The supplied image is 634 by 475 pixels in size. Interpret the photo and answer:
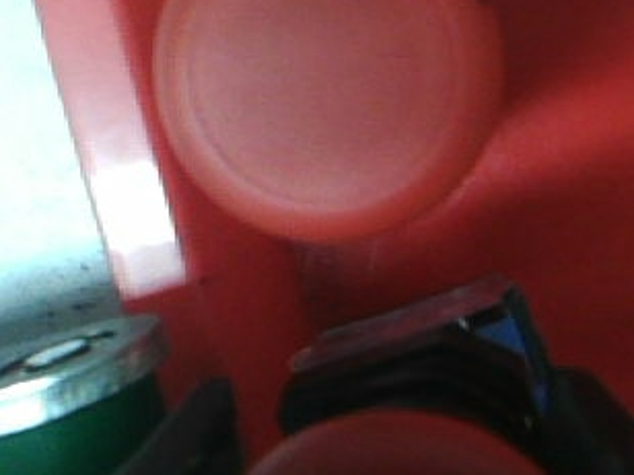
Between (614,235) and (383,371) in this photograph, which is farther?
(614,235)

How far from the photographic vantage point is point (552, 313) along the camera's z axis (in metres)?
0.186

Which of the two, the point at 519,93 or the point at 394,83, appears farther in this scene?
the point at 519,93

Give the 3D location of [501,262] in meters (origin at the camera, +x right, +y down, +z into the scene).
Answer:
(0.034, 0.005, 0.186)

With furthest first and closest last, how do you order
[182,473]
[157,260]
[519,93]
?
1. [519,93]
2. [157,260]
3. [182,473]

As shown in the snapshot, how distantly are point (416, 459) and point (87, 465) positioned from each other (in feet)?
0.173

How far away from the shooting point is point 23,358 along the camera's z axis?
0.142 metres

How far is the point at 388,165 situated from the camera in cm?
11.0

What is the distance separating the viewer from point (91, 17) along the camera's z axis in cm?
15.6

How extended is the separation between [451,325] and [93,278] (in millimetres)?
93

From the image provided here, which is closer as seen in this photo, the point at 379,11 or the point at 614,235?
the point at 379,11

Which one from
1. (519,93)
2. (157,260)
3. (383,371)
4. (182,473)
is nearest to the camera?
(182,473)

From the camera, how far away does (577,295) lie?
0.185m

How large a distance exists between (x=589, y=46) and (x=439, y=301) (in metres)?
0.057

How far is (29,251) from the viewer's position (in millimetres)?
198

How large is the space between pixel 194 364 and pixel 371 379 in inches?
1.86

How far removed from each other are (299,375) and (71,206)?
81 millimetres

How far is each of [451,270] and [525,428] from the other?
0.251 ft

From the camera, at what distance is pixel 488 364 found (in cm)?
11.8

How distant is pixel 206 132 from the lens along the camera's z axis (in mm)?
111

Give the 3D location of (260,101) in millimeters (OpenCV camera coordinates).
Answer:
(-6, -15, 110)

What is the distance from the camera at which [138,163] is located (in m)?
0.157

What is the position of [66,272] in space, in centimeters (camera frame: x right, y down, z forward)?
(-4.7, 0.6, 19.8)
